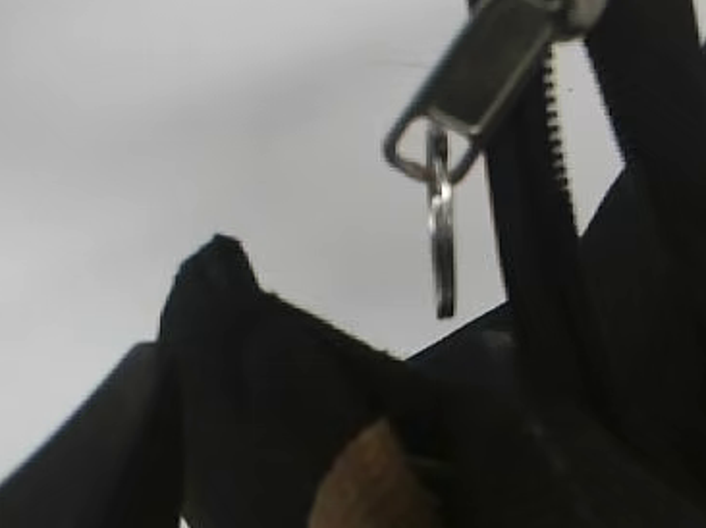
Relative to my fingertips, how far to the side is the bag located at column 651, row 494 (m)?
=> Right by 0.028 m
